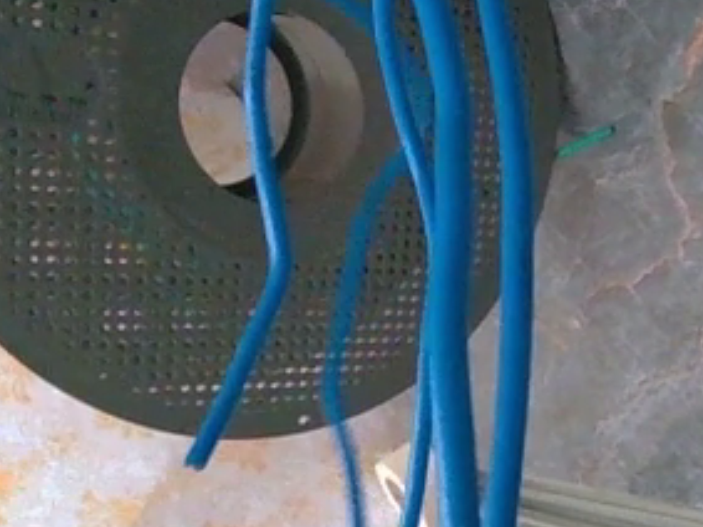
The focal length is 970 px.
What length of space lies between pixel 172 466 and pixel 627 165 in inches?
22.49

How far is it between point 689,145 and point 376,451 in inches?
23.61

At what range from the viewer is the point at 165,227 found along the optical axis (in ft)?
0.941

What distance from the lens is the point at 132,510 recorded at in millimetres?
798

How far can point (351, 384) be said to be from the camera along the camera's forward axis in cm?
32.6

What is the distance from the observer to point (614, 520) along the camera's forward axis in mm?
490

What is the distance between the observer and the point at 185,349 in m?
0.299

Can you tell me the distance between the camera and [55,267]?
0.279 meters

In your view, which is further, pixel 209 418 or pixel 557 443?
pixel 557 443

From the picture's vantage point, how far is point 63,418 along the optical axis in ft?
2.602

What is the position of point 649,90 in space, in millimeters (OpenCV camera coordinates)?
(93, -54, 300)

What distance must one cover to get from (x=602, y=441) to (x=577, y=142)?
17.2 centimetres

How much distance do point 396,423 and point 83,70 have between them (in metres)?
0.542

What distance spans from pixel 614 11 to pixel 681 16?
0.029 meters

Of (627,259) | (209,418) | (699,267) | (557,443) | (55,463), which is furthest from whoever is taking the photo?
(55,463)

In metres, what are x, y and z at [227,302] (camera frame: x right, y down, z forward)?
(-0.036, 0.012, 0.300)

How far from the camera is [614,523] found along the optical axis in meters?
0.492

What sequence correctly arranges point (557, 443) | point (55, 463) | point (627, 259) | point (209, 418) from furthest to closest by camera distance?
1. point (55, 463)
2. point (557, 443)
3. point (627, 259)
4. point (209, 418)

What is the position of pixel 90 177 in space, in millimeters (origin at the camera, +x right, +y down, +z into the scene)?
(-68, -22, 276)

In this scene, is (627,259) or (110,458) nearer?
(627,259)

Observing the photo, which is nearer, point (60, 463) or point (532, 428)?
point (532, 428)

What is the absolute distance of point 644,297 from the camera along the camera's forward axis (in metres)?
0.360

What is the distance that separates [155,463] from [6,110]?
0.583m
